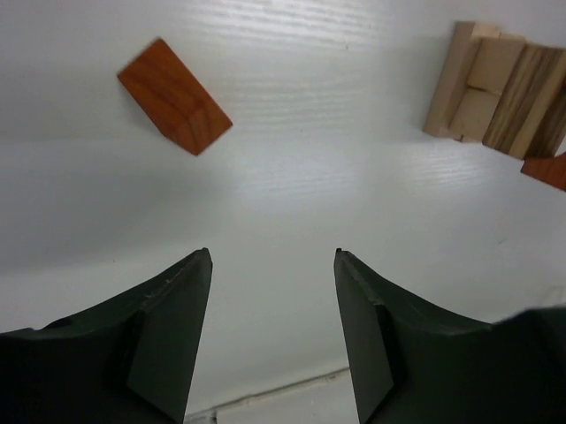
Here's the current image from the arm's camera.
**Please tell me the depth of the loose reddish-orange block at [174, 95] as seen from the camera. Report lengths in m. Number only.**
0.165

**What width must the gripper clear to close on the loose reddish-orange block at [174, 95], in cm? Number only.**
2.9

